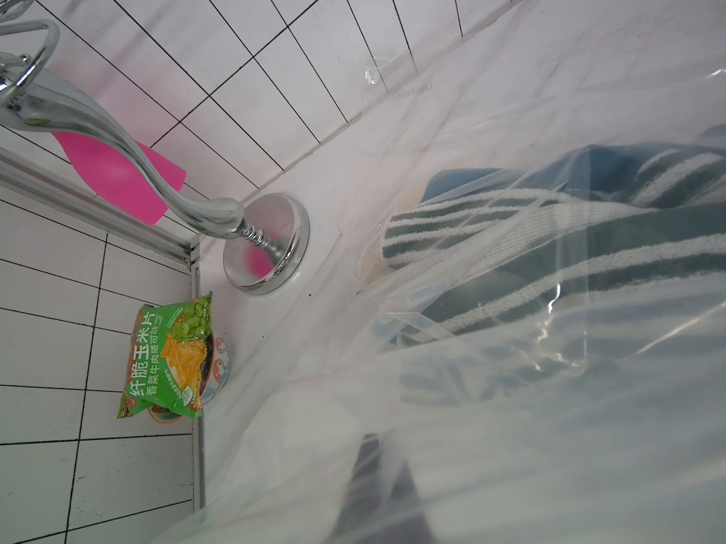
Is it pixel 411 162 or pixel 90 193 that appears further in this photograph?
pixel 90 193

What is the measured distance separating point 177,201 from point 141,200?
0.07 metres

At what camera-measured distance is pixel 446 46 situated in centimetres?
42.8

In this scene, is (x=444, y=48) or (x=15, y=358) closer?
(x=15, y=358)

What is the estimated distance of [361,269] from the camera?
1.179ft

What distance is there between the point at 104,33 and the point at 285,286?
0.34 meters

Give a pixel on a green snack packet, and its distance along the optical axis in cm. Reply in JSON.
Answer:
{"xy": [168, 352], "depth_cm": 35.4}

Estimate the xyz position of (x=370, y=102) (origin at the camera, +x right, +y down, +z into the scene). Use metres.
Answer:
(0.013, -0.233, 0.449)

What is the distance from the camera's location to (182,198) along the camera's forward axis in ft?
1.15

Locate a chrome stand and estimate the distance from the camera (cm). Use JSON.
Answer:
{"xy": [267, 245], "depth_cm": 42.0}

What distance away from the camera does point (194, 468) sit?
1.310ft

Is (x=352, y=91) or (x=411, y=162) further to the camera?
(x=352, y=91)

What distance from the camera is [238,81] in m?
0.43

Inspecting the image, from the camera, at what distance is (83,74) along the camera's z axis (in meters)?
0.38

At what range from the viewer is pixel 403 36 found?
1.431 feet

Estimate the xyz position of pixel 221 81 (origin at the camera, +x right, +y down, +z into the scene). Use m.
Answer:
(-0.192, -0.244, 0.423)

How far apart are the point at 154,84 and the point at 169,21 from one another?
0.08m

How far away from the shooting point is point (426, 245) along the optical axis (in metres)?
0.32

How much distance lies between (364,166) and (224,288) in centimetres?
26.3
